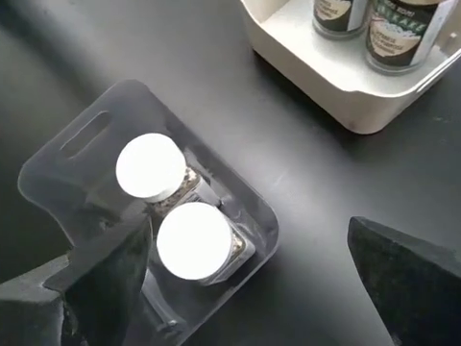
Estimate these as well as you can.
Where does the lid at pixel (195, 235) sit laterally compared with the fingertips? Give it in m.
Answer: 0.026m to the left
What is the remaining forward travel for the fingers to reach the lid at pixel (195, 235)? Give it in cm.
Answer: Approx. 6.2cm
